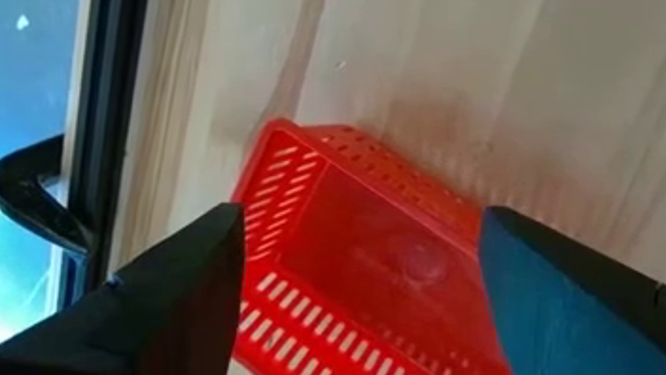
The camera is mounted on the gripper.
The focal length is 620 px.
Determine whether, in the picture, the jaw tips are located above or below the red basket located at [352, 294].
above
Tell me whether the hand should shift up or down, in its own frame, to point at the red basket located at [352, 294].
down
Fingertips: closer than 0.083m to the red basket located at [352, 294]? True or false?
false
